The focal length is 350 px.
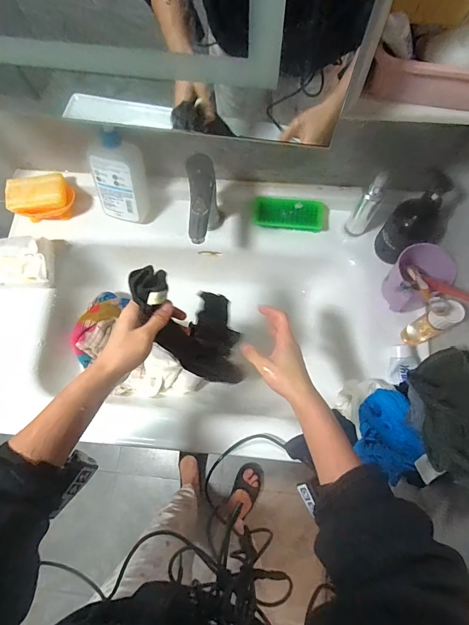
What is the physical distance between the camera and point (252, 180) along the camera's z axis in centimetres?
66.0

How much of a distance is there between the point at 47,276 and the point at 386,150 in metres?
0.642

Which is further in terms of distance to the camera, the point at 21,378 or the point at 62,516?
the point at 62,516

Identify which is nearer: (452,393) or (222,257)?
(452,393)

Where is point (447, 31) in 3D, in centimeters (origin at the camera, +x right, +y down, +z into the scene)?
(18.6, -24.5, 30.5)

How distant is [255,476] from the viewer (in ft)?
4.082

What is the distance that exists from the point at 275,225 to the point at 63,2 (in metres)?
1.610

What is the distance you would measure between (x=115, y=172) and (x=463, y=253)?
57.7cm

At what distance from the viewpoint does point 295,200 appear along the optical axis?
66.2 cm

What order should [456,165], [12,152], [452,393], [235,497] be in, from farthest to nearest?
[235,497] → [12,152] → [456,165] → [452,393]

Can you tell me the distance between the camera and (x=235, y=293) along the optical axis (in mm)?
780

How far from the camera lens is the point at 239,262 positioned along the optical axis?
2.393ft

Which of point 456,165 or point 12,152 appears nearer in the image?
point 456,165

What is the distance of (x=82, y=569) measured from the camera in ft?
3.910

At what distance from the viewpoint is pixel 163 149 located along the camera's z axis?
0.621m

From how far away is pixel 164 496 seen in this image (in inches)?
49.06

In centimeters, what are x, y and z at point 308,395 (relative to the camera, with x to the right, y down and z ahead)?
(9.3, 10.5, 44.1)

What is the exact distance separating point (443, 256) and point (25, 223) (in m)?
0.784

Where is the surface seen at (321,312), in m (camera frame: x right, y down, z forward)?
(0.180, 0.001, 0.724)

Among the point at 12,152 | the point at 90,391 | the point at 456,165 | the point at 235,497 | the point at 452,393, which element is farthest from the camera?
the point at 235,497

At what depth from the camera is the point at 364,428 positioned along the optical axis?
53.0 centimetres

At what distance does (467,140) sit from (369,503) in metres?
0.521

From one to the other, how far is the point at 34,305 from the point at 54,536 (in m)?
1.016
